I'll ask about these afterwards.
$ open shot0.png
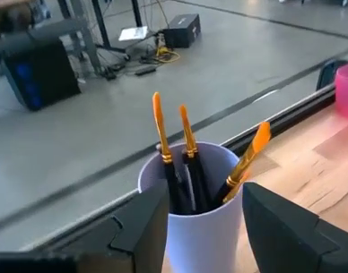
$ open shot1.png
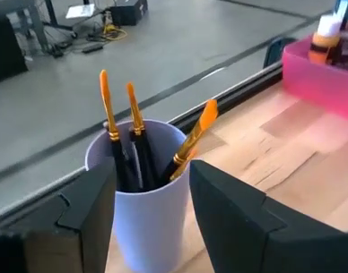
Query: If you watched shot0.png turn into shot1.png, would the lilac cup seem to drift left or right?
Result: Left.
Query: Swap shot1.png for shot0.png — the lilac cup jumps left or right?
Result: Right.
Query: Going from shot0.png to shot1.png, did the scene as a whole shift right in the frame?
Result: No.
